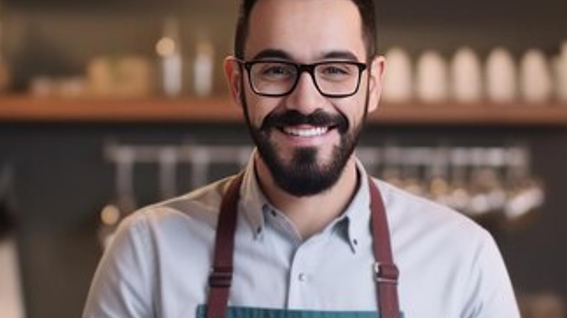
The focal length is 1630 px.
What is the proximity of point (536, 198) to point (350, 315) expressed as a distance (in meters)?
2.87

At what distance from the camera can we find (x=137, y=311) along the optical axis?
233 cm

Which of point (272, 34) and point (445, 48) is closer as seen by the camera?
point (272, 34)

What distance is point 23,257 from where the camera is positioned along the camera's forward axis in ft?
17.4

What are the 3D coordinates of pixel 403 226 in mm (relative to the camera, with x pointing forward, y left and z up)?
(2413, -178, -100)

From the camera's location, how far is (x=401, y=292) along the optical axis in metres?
2.35

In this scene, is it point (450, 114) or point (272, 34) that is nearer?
point (272, 34)

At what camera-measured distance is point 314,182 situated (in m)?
2.23

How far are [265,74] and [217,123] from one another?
121 inches

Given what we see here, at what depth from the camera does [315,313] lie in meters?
2.31

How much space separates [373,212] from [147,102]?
270cm

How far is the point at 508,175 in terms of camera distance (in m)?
5.33

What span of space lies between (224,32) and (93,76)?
0.49m

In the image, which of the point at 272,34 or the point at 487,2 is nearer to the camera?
the point at 272,34

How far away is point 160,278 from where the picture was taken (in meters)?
2.33

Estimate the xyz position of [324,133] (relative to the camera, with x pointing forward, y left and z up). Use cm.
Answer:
(219, -6, 3)

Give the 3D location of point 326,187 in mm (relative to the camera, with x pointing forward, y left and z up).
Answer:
(2239, -59, -40)

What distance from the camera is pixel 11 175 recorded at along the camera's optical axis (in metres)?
5.29

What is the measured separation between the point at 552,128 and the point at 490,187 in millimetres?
377

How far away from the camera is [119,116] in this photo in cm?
503

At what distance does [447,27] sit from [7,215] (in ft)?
5.10
